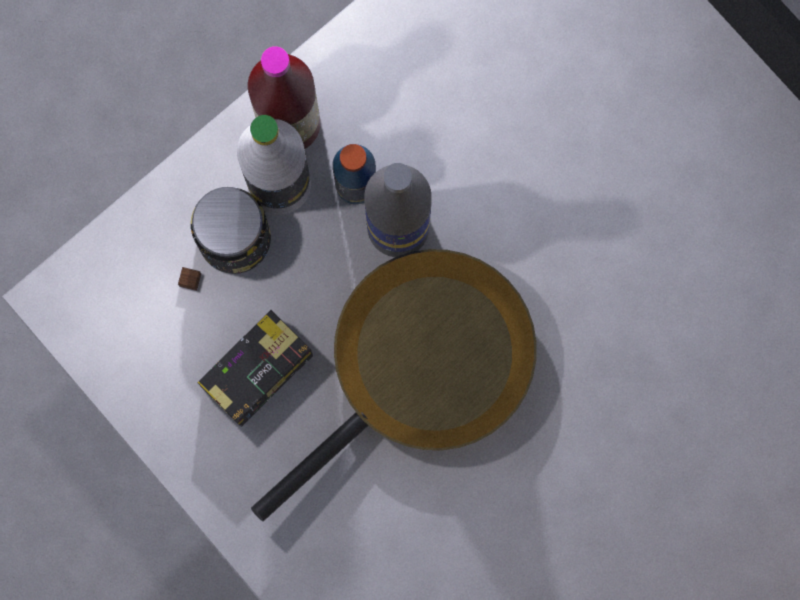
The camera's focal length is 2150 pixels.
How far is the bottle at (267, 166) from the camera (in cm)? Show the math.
Physical span ≈ 7.2 cm
Endpoints: (243, 174), (304, 154)
Apparent span = √((304 − 243)² + (174 − 154)²) = 64 px
Distance = focal length × physical span ÷ apparent span = 2150 × 7.2 ÷ 64 = 241.9 cm
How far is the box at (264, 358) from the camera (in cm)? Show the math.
Physical span ≈ 12.1 cm
Endpoints: (219, 405), (292, 331)
Apparent span = √((292 − 219)² + (405 − 331)²) = 104 px
Distance = focal length × physical span ÷ apparent span = 2150 × 12.1 ÷ 104 = 250.1 cm
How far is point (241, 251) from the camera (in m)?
2.480
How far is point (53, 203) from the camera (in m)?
3.442
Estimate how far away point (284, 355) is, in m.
2.509
